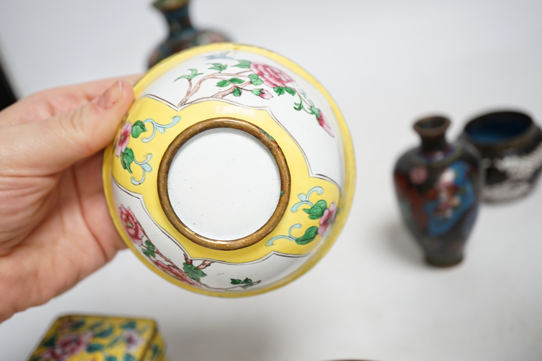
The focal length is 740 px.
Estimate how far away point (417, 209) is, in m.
0.506
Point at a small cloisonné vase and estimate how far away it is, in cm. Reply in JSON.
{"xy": [439, 192], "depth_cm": 49.6}
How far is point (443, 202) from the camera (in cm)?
49.6
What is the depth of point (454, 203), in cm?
49.5
